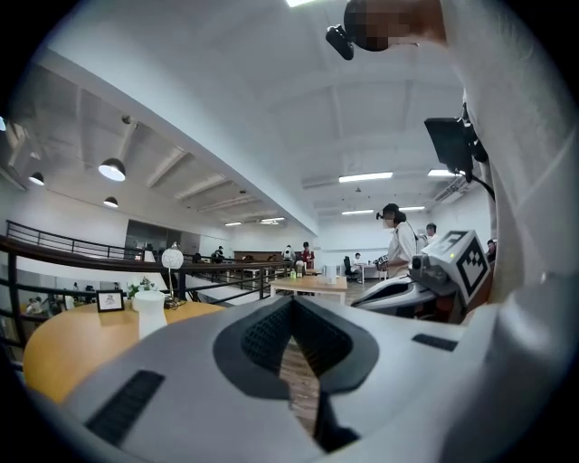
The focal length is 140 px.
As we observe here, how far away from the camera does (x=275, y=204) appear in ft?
8.53

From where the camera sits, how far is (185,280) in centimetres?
96.0

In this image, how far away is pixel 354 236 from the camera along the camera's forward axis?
5.68 meters

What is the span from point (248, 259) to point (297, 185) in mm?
3827

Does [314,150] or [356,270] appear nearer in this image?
[314,150]

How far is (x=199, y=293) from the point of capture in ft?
12.95

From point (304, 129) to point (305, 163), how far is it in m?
0.98

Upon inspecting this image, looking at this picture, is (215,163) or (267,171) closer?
(215,163)

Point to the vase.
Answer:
[150, 312]

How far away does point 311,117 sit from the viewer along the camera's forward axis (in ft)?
6.98

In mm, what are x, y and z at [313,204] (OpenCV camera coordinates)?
(936, -1049, 5440)

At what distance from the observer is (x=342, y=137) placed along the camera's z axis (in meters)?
2.52

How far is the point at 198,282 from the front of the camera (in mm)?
3691

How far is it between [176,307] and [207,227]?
6.20m

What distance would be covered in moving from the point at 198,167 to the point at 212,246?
3.70 metres

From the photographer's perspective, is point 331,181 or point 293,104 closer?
point 293,104

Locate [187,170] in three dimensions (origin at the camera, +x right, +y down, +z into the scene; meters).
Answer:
(-2.998, -1.764, 3.262)

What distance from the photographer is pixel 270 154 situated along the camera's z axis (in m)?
2.43
